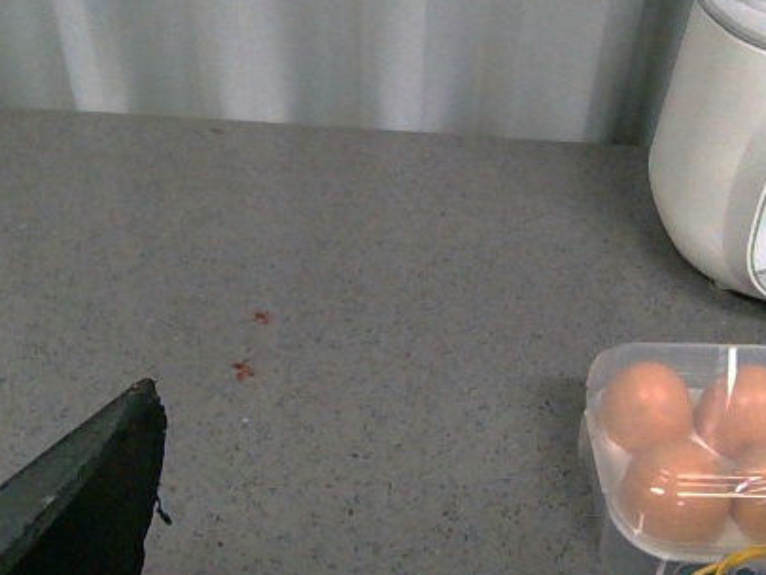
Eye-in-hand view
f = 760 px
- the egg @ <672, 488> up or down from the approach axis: down
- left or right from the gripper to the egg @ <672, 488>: right
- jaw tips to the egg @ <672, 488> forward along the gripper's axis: 129 mm
